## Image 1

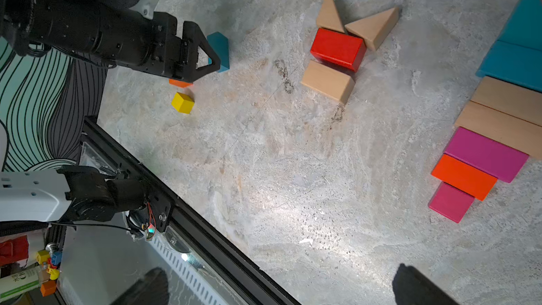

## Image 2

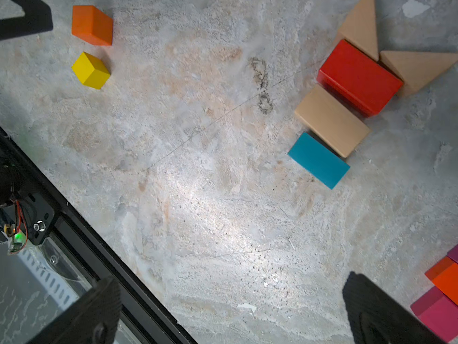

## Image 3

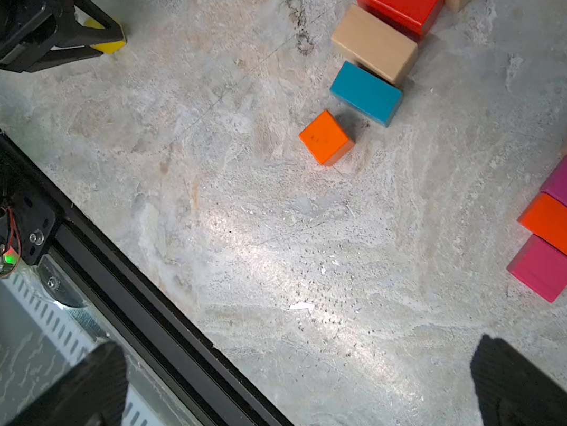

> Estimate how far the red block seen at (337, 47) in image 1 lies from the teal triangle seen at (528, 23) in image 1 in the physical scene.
The Euclidean distance from the teal triangle seen at (528, 23) in image 1 to the red block seen at (337, 47) in image 1 measures 170 mm.
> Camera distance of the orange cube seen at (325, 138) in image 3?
Seen from the camera, the orange cube seen at (325, 138) in image 3 lies at a depth of 285 mm.
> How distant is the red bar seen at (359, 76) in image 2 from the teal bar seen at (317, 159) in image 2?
The real-world distance between the teal bar seen at (317, 159) in image 2 and the red bar seen at (359, 76) in image 2 is approximately 72 mm.
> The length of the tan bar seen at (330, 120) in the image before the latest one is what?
Based on the photo, the length of the tan bar seen at (330, 120) in the image before the latest one is estimated at 59 mm.
